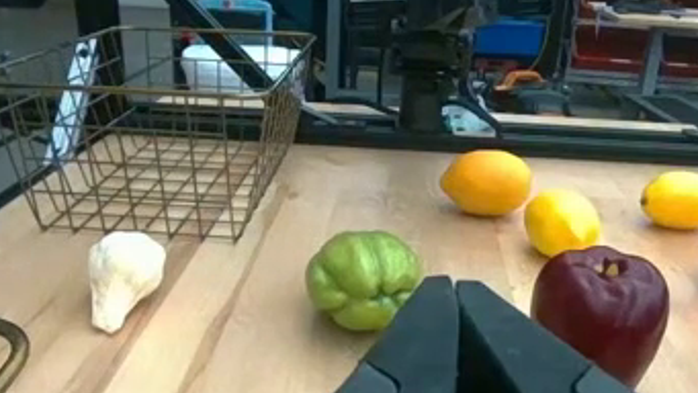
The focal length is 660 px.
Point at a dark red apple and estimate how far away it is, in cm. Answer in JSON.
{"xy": [602, 289], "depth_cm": 33.1}
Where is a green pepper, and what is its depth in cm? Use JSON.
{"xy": [365, 271], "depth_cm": 38.7}
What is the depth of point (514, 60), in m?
3.632
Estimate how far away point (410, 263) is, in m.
0.402
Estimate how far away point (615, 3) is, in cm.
338.8
